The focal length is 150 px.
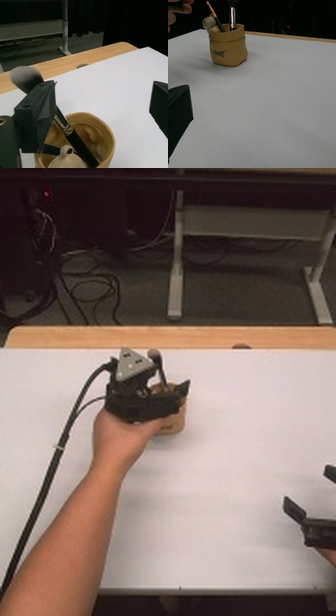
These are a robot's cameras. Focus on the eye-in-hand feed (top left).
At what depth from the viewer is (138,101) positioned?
301 millimetres

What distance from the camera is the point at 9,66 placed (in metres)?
1.569

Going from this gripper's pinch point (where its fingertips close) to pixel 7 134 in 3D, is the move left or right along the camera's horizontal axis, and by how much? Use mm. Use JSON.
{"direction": "left", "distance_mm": 41}

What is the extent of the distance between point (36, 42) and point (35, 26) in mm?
542

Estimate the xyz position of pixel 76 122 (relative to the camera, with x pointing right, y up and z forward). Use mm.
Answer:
(-8, -44, 175)

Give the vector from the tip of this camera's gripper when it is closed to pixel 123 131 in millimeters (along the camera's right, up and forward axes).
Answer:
(52, -69, 132)

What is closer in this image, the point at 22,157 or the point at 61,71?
the point at 22,157

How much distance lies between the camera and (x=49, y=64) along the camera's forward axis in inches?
16.58

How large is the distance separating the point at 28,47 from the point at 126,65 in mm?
1757

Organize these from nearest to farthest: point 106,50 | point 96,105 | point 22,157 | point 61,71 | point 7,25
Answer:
point 22,157
point 96,105
point 61,71
point 106,50
point 7,25

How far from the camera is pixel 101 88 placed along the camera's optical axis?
0.325m

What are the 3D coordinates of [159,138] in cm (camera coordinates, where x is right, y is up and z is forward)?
(12.1, -8.7, 24.0)

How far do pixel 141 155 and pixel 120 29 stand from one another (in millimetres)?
1276

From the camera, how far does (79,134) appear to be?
0.618 ft

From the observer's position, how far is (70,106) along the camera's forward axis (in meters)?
0.280

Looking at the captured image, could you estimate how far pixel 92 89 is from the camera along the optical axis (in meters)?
0.320

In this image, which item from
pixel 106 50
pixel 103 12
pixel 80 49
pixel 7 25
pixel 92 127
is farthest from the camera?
pixel 103 12

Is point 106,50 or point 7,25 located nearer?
point 106,50

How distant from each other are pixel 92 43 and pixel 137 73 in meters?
1.914

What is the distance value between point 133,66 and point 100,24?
2.161 m

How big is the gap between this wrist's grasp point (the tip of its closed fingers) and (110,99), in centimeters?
19.3

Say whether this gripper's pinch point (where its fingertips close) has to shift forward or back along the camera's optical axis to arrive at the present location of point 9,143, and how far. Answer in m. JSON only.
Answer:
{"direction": "back", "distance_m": 0.061}

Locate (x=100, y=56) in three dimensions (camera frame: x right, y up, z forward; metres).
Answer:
(0.052, 0.086, 0.475)

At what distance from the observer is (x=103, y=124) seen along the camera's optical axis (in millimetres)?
162

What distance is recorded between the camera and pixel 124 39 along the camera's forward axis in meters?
1.354

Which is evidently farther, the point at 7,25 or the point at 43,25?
the point at 43,25
